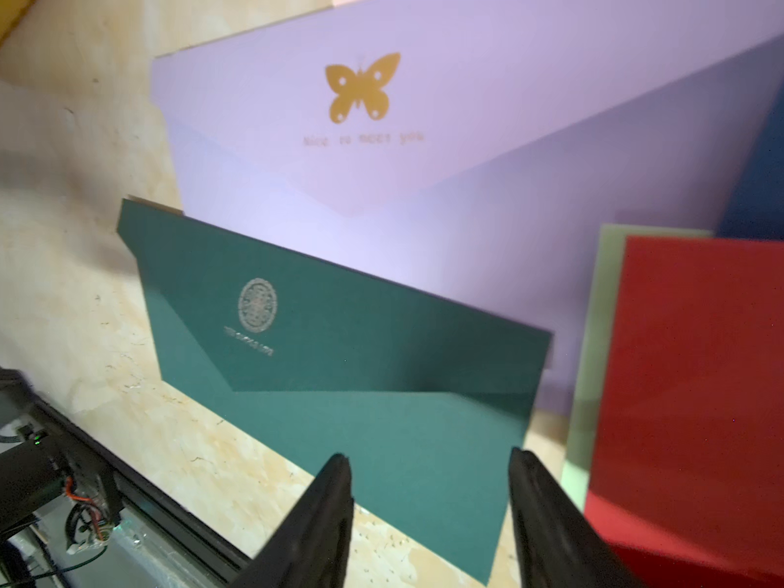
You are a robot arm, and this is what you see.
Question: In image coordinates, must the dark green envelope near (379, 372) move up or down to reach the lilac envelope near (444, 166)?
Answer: Up

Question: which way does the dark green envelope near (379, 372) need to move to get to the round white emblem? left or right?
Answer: Left

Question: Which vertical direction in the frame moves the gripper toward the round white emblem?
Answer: Up

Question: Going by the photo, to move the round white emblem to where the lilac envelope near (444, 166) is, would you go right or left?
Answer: Right

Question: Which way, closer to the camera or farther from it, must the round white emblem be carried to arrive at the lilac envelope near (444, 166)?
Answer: Closer

